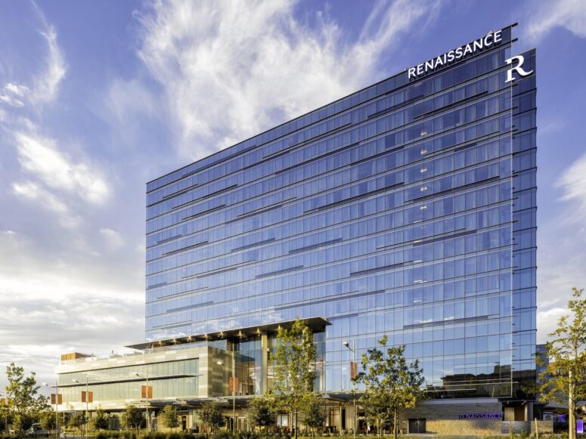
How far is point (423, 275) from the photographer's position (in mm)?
77810

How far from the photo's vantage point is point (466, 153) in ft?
252

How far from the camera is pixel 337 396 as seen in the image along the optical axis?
74.8 meters

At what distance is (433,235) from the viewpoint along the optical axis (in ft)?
255

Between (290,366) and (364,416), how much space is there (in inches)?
1043

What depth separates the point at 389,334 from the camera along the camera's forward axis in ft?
260

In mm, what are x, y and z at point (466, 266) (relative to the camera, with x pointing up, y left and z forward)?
(-6133, -22640, 74153)

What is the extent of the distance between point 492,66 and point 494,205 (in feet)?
61.7

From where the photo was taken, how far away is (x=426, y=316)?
76.2 meters

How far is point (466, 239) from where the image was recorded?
245ft

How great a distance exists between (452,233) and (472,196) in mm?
5492

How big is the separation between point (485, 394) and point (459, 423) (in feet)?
16.4

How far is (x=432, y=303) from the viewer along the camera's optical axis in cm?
7602

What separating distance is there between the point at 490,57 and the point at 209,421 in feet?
191

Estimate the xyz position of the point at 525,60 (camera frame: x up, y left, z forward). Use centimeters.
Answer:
(2209, -3227, 7884)

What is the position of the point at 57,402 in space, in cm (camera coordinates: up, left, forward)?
(-2174, 2796, 6889)

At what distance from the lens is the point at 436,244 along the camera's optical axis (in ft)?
253

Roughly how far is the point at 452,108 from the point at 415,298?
88.0 ft
